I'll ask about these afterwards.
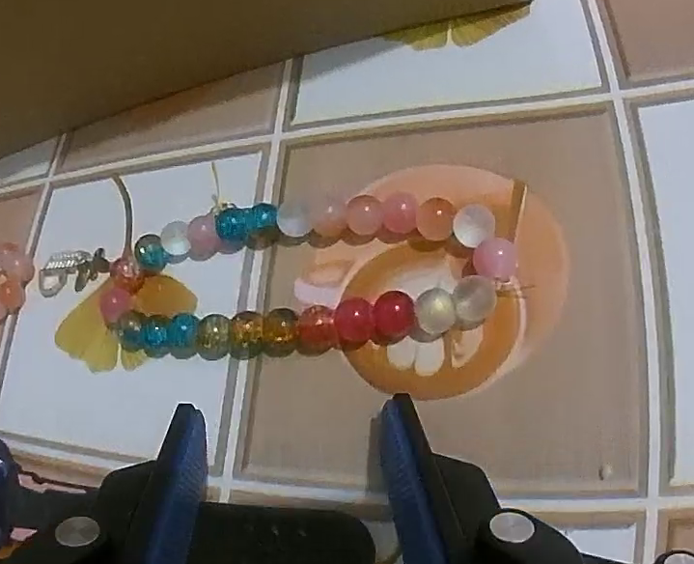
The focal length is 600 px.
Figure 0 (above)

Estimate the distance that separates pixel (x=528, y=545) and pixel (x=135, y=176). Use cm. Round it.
Around 17 cm
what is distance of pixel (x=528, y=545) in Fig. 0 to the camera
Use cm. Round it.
Around 8 cm
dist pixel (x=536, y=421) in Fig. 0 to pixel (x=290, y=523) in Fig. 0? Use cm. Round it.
Around 6 cm
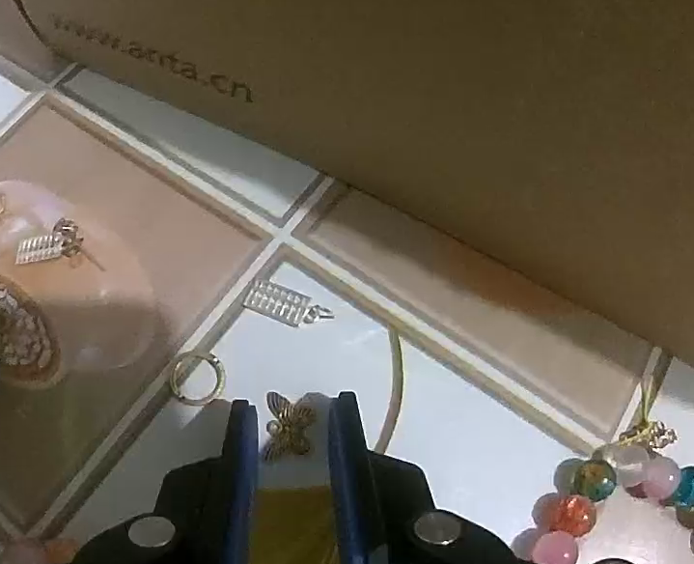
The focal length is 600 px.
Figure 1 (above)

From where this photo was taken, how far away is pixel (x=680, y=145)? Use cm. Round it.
Around 9 cm
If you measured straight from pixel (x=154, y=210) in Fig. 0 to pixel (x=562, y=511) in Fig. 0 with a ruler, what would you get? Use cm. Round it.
Around 14 cm
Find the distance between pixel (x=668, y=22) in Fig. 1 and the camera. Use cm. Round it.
Around 7 cm
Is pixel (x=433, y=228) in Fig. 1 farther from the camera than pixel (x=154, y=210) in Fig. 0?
No
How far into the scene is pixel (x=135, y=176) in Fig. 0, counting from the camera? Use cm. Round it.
Around 19 cm
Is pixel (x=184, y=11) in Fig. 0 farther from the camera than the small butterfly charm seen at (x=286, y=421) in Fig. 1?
Yes
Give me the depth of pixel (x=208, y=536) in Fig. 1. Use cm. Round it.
Around 8 cm
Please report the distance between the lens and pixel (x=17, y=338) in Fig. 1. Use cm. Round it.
Around 14 cm
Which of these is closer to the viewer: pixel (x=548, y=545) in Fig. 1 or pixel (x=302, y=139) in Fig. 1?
Pixel (x=548, y=545) in Fig. 1
